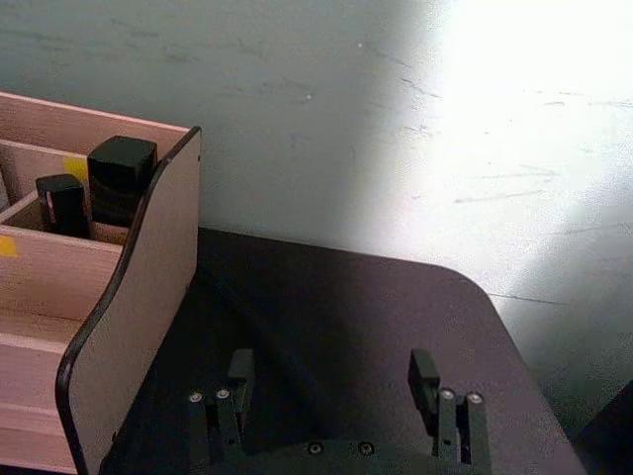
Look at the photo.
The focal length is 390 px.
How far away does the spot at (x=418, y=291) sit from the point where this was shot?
~39.6cm

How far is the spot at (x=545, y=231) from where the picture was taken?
~43.6cm

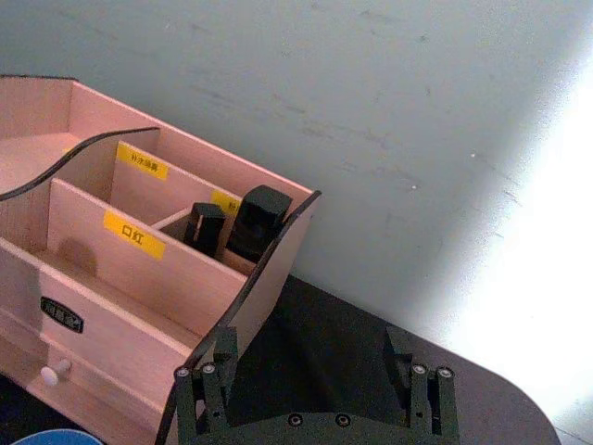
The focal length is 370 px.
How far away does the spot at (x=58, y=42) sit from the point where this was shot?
~44.0cm

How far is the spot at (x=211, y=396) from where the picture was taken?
~12.4cm

